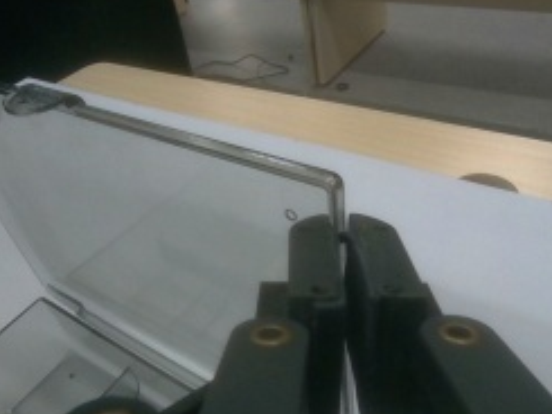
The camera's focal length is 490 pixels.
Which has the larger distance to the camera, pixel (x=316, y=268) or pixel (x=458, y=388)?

Pixel (x=316, y=268).

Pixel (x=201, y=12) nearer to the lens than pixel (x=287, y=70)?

No.

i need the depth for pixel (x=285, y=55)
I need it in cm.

216.8 centimetres.

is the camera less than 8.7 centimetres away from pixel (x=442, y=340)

Yes.

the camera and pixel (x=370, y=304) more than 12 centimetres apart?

No.

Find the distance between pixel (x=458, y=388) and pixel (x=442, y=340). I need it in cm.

0.9 centimetres.

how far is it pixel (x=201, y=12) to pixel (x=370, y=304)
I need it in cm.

290.7 centimetres.

